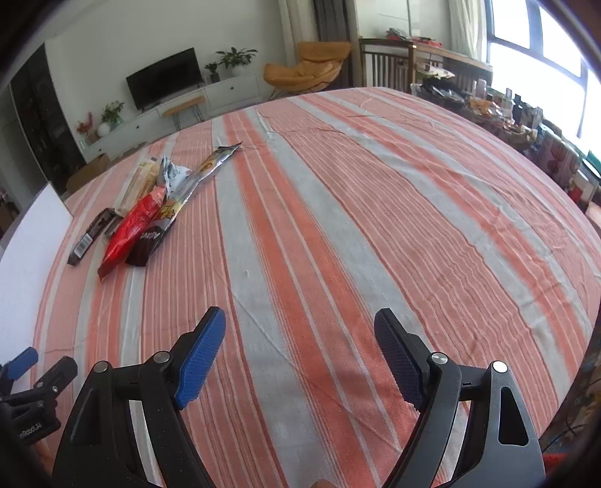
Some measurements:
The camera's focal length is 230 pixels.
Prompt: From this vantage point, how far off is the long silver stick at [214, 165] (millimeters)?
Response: Its depth is about 262 millimeters.

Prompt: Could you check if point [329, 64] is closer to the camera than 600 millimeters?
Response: no

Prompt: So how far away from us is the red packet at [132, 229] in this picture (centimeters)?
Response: Maybe 19.6 centimeters.

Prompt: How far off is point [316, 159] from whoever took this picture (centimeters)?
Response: It's about 26.1 centimeters away.

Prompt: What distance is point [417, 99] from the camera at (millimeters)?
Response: It's about 438 millimeters away.

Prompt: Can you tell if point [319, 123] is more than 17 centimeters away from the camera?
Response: yes

